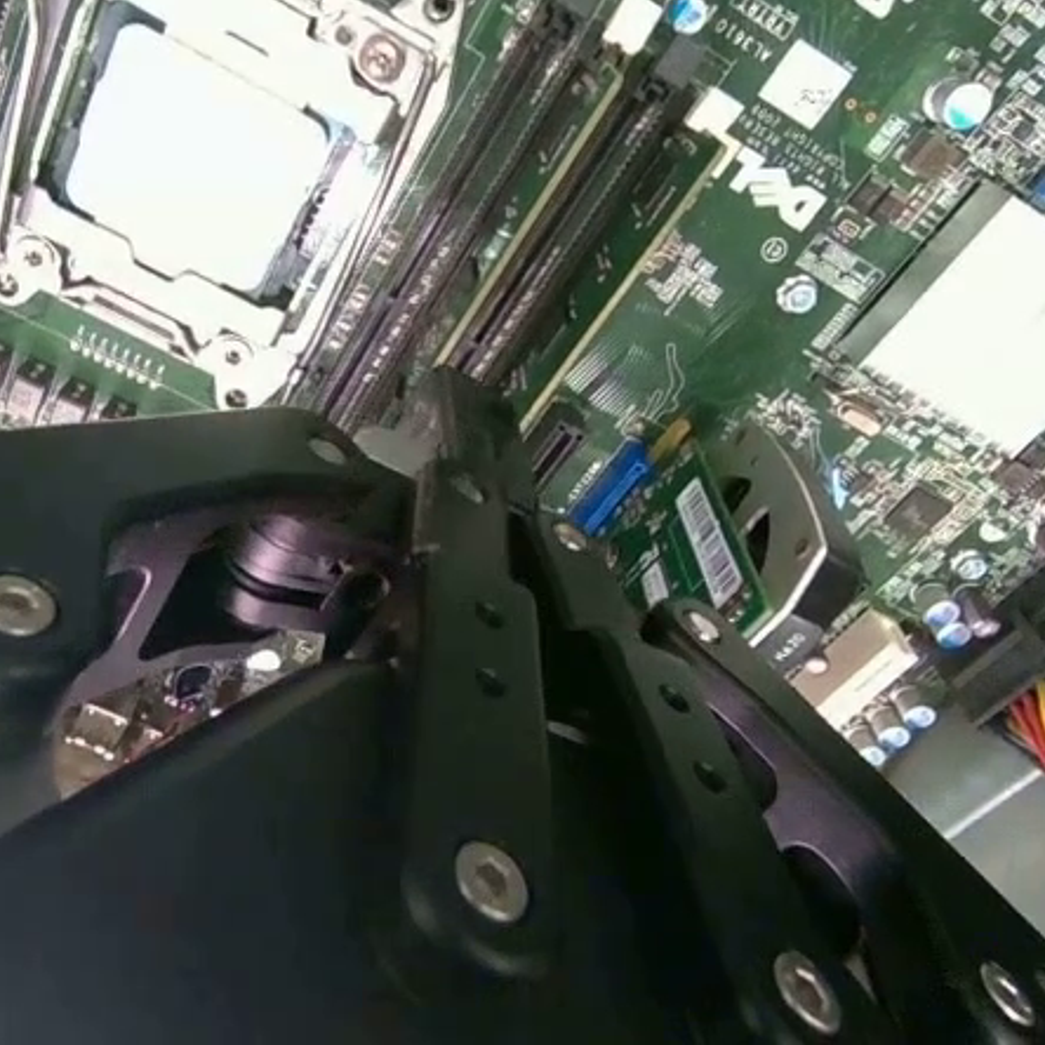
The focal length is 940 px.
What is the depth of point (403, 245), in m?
0.194
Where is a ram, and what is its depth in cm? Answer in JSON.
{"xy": [580, 213], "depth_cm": 18.5}
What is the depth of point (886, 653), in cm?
22.7
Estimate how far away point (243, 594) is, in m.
0.113
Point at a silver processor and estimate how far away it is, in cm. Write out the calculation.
Location: (198, 151)
Edges: (85, 111), (293, 225)
Size in the image = √((293 − 85)² + (225 − 111)²) = 237 px
Real size ≈ 4.5 cm
Distance = focal length × real size / size in the image = 940 × 4.5 / 237 = 17.8 cm
